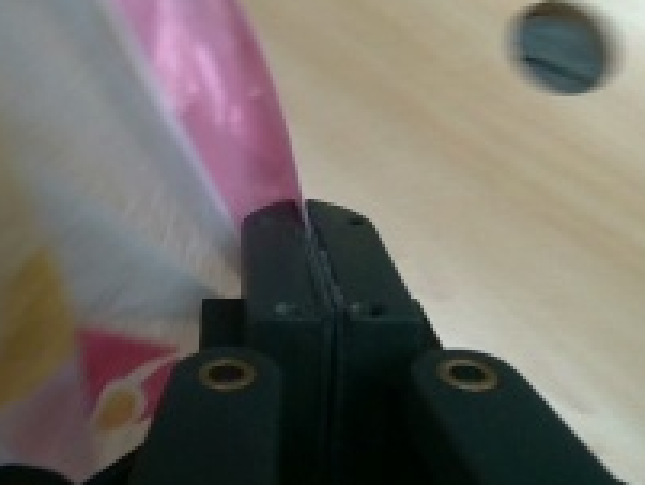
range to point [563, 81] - 13.3 in.
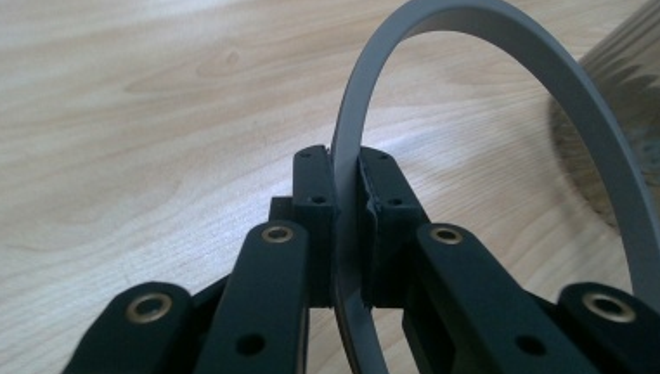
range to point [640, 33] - 8.7 in.
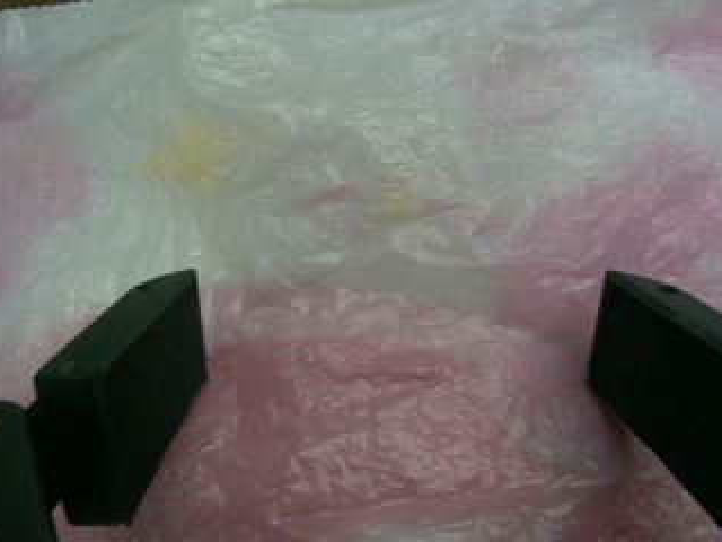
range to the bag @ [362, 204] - 4.8 in.
